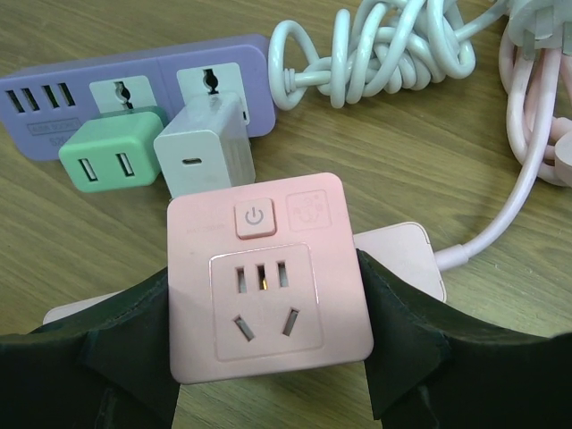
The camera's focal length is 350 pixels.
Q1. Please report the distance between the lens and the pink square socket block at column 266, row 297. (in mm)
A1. Depth: 108 mm.

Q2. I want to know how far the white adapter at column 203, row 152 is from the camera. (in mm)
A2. It's 149 mm away.

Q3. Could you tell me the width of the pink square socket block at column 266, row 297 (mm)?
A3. Looks like 60 mm.

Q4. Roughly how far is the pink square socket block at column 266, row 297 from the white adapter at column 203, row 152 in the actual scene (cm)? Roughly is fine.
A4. 7 cm or so.

